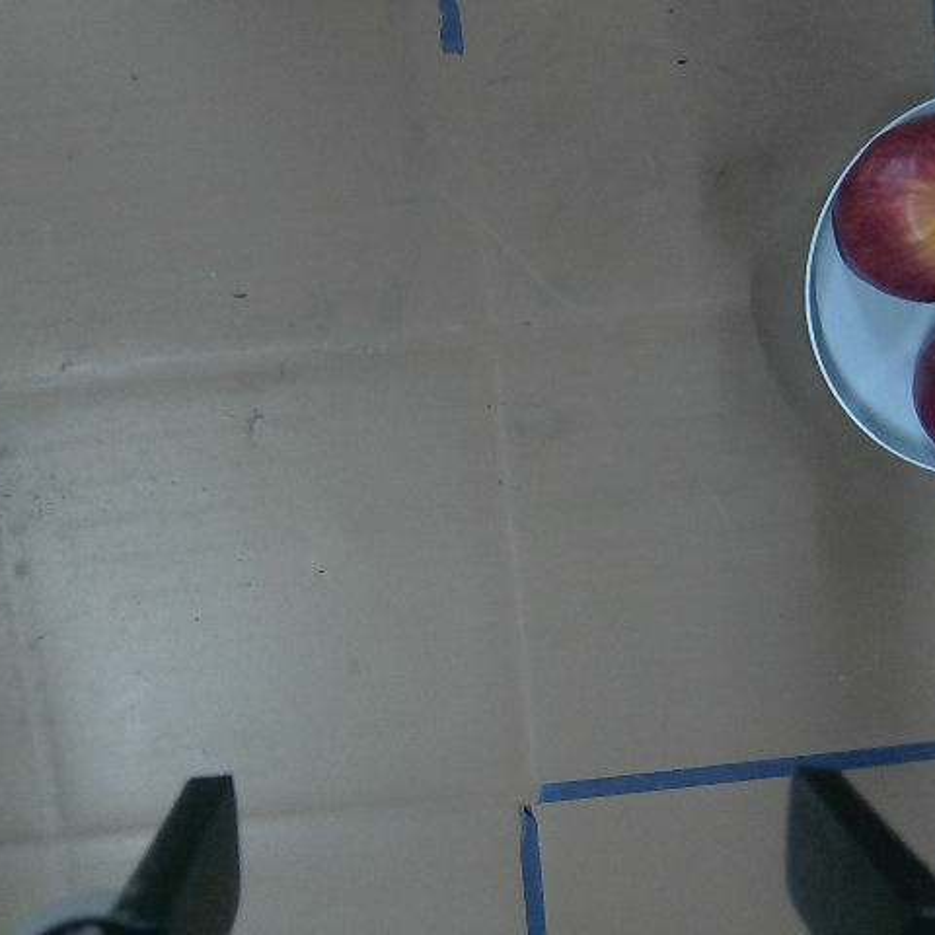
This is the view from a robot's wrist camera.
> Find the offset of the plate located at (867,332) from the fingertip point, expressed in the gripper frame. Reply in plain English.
19.5 cm to the right, 9.8 cm up and 28.7 cm forward, relative to the hand.
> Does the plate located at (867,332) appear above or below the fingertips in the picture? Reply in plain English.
The plate located at (867,332) appears above the fingertips in the picture.
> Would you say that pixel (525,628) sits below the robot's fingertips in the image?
No.
